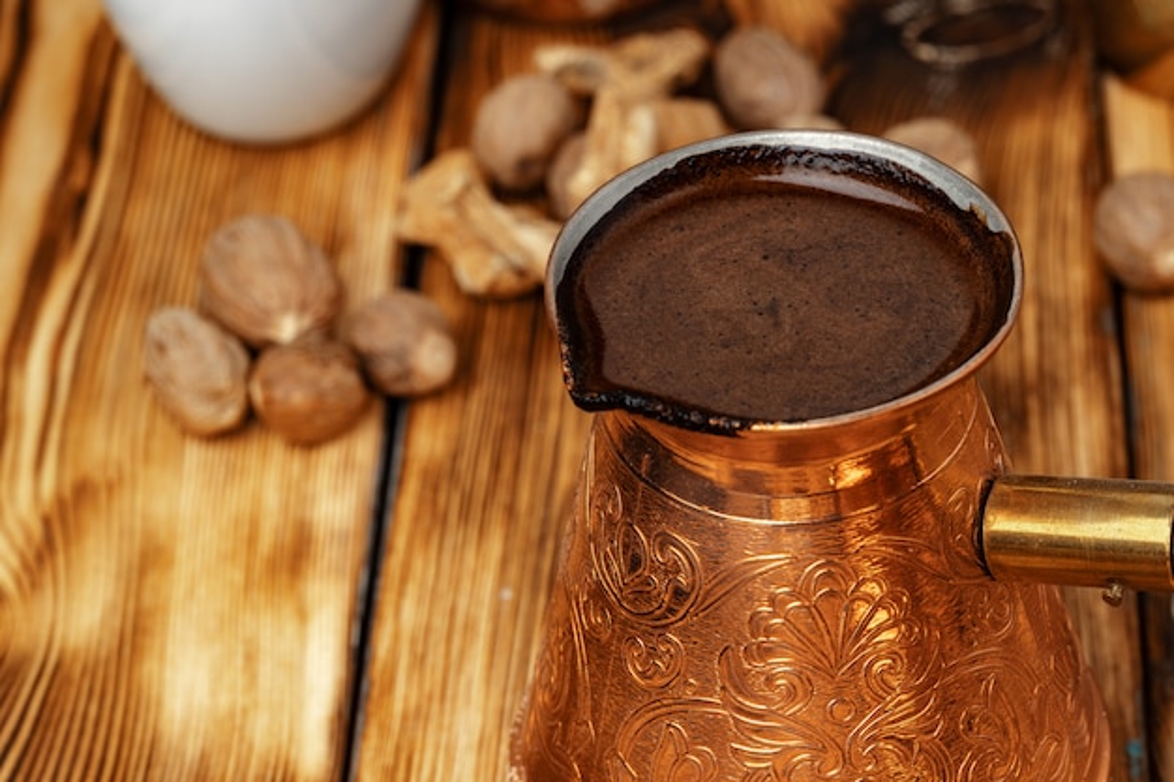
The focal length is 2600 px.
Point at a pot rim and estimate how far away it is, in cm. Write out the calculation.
Position in the image: (811, 145)
Endpoints: (559, 235), (1021, 265)
Size in pixels = √((1021 - 559)² + (265 - 235)²) = 463 px
Actual size ≈ 6.8 cm
Depth = focal length × actual size / size in pixels = 2600 × 6.8 / 463 = 38.2 cm
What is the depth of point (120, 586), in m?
0.479
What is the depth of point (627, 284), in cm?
37.8
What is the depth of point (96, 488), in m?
0.496
